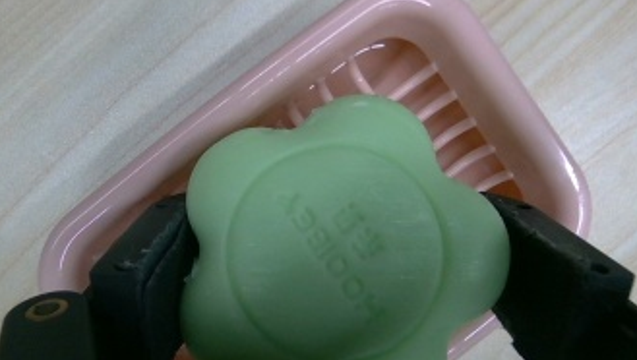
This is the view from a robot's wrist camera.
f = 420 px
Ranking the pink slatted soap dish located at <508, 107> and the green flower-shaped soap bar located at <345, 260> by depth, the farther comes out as the pink slatted soap dish.
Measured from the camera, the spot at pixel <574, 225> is 10.5 centimeters away.
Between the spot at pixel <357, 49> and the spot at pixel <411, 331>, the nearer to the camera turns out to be the spot at pixel <411, 331>.
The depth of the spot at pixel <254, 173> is 7.3 centimeters.
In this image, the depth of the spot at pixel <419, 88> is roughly 11.7 centimeters.
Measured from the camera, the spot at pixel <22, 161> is 12.0 centimeters away.
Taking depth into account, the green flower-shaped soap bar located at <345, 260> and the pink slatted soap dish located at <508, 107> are 6.1 centimeters apart.
